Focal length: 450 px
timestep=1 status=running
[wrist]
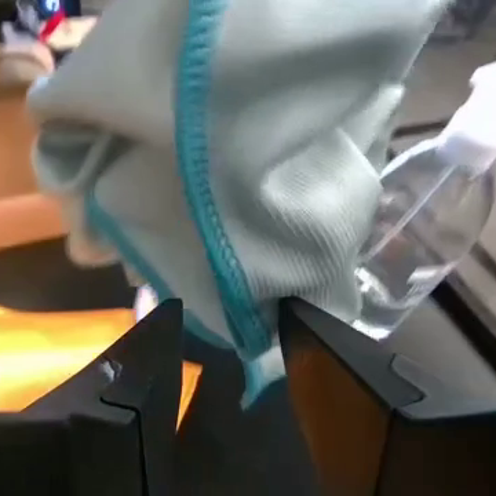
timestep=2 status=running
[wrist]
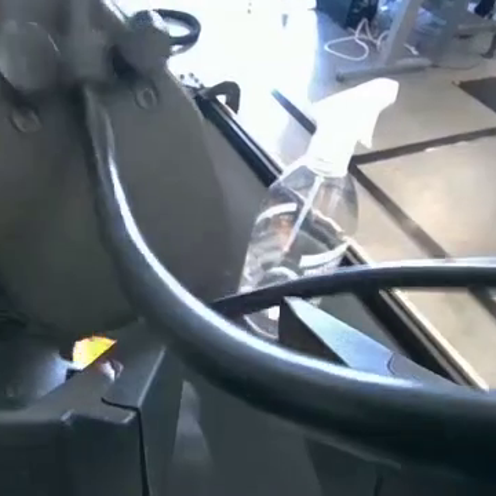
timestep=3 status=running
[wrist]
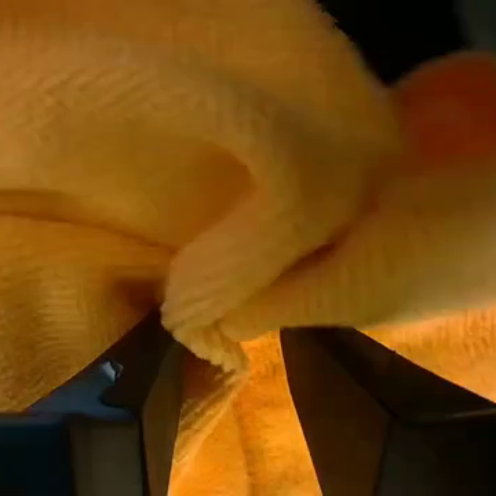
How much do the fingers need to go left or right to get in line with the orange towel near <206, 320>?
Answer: Looks like 0.4 inches to the left.
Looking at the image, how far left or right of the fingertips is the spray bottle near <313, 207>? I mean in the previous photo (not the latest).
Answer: I'd say 3.1 inches to the right.
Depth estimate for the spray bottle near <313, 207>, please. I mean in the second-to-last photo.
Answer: Roughly 14.4 inches.
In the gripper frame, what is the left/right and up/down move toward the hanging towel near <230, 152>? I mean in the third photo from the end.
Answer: It needs 0.2 inches to the left and 1.6 inches up.
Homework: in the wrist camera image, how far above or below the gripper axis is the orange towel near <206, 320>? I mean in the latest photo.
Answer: I'd say 0.5 inches up.
